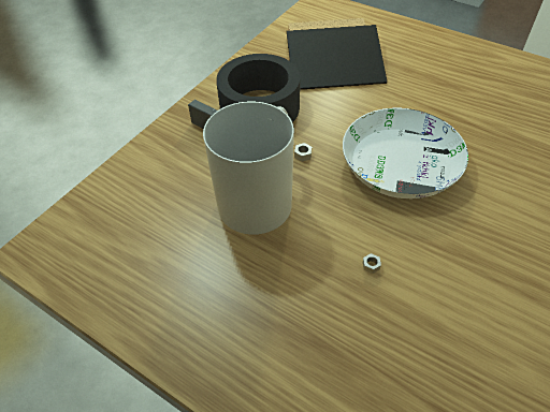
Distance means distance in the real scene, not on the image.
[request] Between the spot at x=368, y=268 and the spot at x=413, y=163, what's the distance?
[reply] ~16 cm
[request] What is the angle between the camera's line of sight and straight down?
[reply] ~40°
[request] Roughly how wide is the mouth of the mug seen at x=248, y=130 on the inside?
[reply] ~8 cm
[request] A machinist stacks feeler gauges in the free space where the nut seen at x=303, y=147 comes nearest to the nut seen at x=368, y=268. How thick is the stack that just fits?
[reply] ~15 cm
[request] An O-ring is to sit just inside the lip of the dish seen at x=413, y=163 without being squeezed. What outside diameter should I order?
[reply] ~14 cm
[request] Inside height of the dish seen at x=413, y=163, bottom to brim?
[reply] ~2 cm
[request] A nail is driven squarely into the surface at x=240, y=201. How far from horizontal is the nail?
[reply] ~1°
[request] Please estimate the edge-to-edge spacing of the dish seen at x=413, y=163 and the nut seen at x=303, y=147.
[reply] ~4 cm
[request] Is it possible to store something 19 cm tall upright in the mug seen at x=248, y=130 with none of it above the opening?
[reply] No
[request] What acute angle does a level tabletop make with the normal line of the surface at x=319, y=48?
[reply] ~71°
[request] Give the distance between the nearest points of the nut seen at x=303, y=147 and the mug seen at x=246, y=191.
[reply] ~3 cm
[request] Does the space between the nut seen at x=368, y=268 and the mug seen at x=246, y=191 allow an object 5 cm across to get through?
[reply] Yes
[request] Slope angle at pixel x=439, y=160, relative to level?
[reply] ~0°
